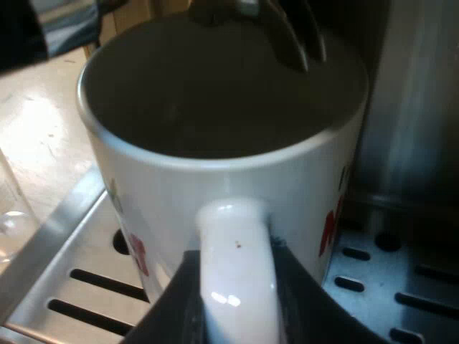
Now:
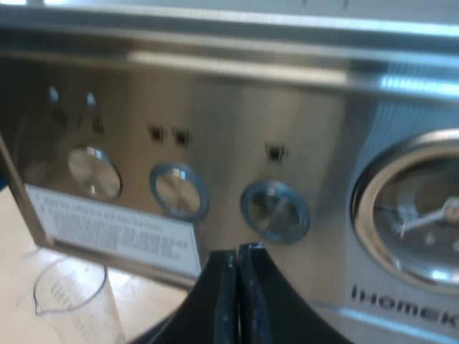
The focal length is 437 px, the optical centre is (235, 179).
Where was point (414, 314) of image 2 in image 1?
out of view
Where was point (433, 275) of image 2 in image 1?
out of view
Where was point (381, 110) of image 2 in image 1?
out of view
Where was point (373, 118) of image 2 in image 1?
out of view
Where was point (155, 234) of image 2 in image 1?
out of view
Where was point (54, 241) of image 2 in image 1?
out of view
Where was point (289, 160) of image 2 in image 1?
out of view
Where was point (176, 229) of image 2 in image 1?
out of view
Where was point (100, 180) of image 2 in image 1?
out of view
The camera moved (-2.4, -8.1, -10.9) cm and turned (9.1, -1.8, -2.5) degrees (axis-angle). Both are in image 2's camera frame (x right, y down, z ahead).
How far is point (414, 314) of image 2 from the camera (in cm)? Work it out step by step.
In image 1: out of view, so can't triangulate
Depth by eye ~ 12.5 cm
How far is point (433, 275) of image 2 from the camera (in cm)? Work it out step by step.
In image 1: out of view, so can't triangulate
Depth by eye ~ 11.5 cm
